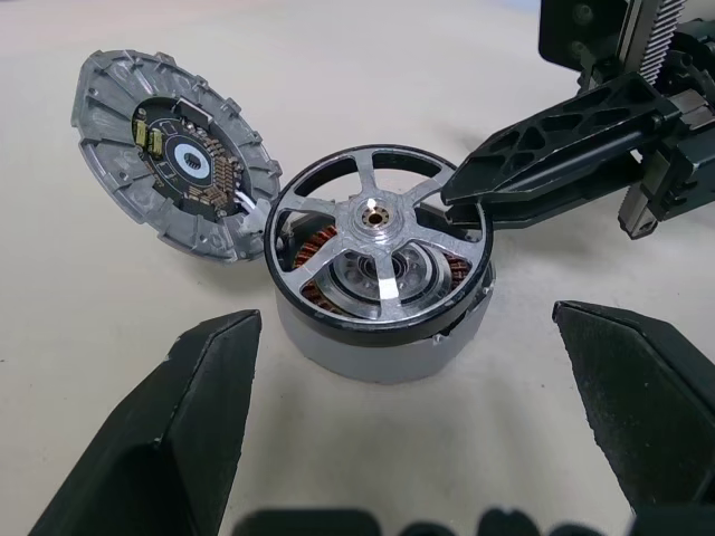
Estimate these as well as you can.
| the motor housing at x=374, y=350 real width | 7.1 centimeters |
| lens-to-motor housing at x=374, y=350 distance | 15.4 centimeters |
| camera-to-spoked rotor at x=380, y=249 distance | 14.5 centimeters |
